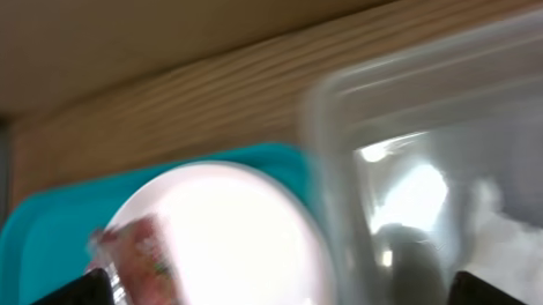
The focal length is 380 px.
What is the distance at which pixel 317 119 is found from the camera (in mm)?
180

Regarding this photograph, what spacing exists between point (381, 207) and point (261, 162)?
0.091 meters

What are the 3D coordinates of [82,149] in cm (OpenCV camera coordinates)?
(-17.9, -0.3, 35.9)

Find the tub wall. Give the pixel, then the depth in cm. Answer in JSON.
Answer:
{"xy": [328, 179], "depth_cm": 17.8}

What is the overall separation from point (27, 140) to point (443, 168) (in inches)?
15.47

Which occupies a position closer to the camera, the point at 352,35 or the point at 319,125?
the point at 319,125

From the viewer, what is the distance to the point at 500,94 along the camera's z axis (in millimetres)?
241

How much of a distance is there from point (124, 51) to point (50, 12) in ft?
0.213

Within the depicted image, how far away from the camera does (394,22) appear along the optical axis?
0.948 ft

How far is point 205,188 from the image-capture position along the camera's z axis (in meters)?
0.286

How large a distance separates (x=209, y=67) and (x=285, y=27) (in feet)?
0.253

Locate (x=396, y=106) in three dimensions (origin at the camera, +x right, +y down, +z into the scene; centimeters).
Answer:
(7.9, -2.9, 23.6)

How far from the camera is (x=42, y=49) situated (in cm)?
29.1

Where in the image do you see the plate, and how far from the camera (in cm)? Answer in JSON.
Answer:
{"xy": [237, 259], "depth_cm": 27.4}

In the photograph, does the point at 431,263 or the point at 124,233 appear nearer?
the point at 431,263

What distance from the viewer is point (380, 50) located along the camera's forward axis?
0.944 ft

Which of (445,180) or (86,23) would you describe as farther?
(86,23)

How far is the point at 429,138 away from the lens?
25.1 centimetres

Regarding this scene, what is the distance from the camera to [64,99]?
37.6 cm
